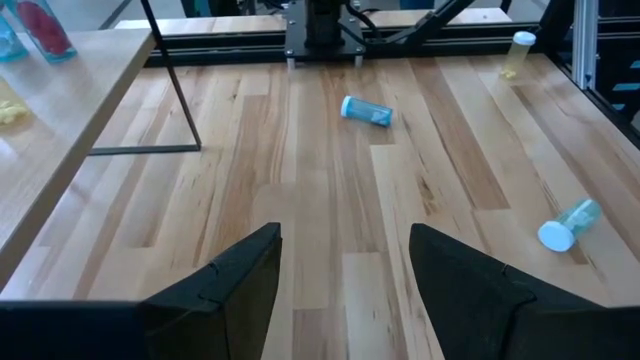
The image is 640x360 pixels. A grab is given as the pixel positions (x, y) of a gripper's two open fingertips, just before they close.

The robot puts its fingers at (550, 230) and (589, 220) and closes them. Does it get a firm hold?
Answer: No

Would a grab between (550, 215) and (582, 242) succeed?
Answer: Yes

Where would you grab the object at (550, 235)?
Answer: [[549, 209], [592, 243]]

